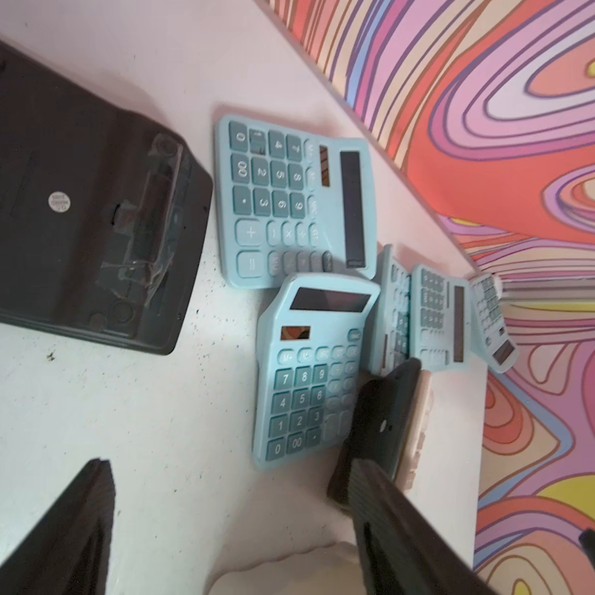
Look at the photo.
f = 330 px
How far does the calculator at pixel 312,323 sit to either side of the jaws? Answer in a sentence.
To line the gripper up with the calculator at pixel 312,323, it needs to move 0.05 metres right.
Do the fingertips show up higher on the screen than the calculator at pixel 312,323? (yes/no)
No.
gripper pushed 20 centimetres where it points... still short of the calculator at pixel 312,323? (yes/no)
no
